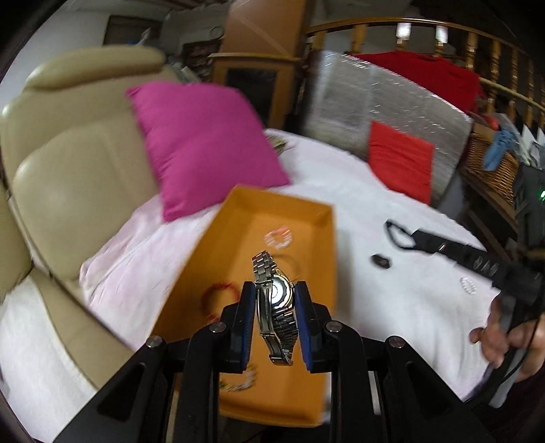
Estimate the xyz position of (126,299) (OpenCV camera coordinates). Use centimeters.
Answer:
(-23.1, 10.2, 26.1)

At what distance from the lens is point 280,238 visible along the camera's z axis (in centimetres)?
37.8

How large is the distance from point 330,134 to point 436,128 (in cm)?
65.9

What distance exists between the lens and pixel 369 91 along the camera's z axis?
0.84 metres

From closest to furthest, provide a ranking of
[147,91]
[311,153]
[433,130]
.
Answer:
[147,91]
[311,153]
[433,130]

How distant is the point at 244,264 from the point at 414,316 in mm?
312

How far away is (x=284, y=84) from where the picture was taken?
0.78 m

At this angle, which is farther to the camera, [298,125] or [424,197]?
[298,125]

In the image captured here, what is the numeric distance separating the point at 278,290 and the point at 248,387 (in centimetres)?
17.6

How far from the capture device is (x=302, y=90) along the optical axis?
95.3 centimetres

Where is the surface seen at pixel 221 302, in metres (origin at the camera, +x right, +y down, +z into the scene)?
(-0.071, 0.094, 0.276)

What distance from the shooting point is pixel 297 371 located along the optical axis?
0.22 m

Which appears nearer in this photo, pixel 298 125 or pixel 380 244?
pixel 380 244

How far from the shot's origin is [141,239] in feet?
1.10

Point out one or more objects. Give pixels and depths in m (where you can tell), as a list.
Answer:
- silver foil panel (381, 99): 0.845 m
- orange tray (306, 392): 0.196 m
- beige sofa (68, 163)
- wicker basket (490, 170)
- silver metal watch (272, 299): 0.117 m
- pink bead bracelet (277, 236)

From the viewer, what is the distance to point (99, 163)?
0.946 feet

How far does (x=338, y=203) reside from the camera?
55.1 cm

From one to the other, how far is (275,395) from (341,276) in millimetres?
218
